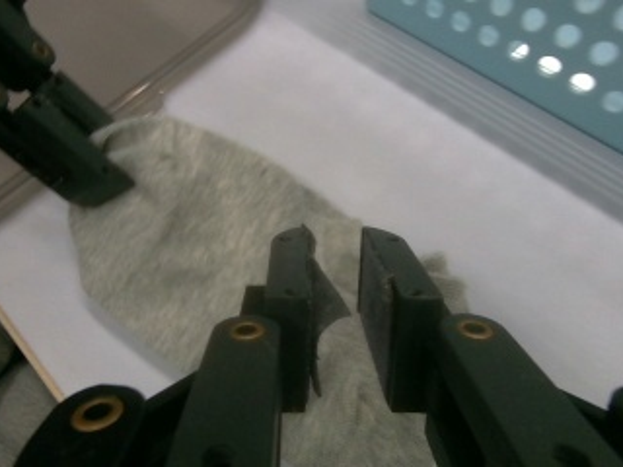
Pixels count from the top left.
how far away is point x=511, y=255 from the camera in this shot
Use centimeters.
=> I'd estimate 17.1 cm.
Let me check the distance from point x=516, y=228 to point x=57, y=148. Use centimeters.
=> About 17.2 cm.
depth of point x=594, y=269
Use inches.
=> Somewhere near 6.6 in.
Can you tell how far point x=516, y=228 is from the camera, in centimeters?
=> Roughly 17.6 cm from the viewpoint.
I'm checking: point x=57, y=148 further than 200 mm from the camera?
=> no
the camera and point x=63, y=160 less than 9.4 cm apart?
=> no
